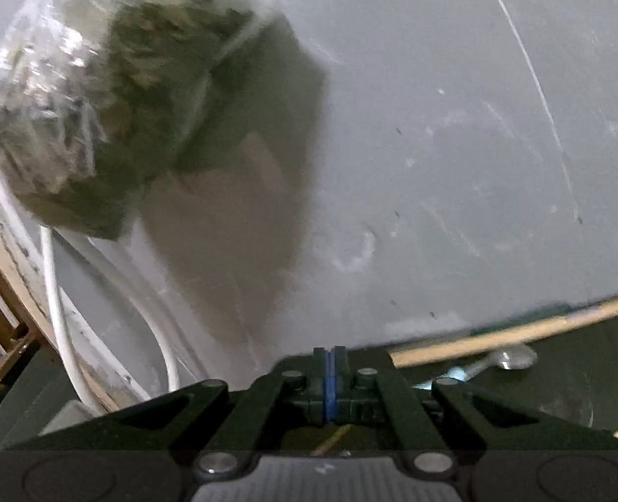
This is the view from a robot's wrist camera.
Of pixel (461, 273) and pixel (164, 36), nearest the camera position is pixel (164, 36).
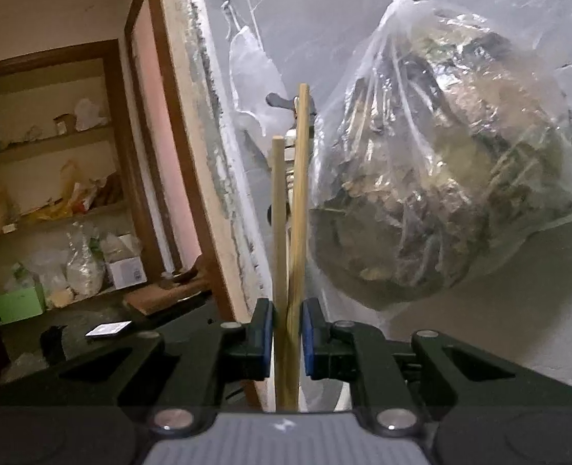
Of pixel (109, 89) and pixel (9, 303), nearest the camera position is pixel (9, 303).
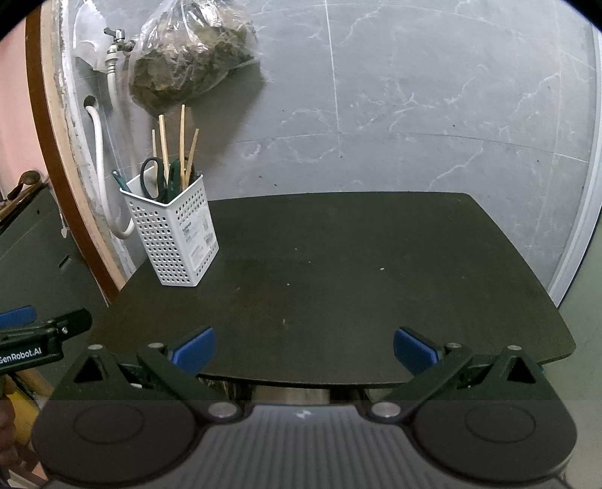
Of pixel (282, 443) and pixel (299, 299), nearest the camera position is pixel (282, 443).
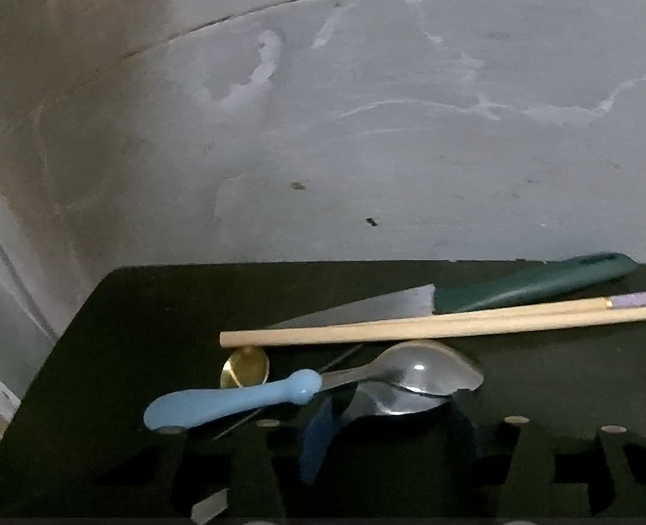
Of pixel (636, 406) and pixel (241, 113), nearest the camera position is pixel (636, 406).
